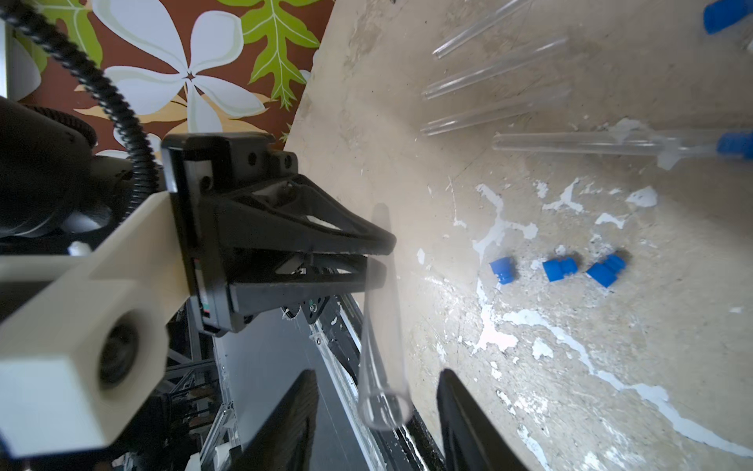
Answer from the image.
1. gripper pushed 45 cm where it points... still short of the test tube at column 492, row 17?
no
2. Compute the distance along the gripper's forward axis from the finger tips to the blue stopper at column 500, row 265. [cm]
14 cm ahead.
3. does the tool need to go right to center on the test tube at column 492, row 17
yes
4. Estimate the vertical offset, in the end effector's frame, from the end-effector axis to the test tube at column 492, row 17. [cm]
The gripper's vertical error to the test tube at column 492, row 17, expressed in its own frame, is 15 cm up.
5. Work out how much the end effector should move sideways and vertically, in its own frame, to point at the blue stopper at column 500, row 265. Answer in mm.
It's 111 mm to the right and 41 mm down in the gripper's frame.
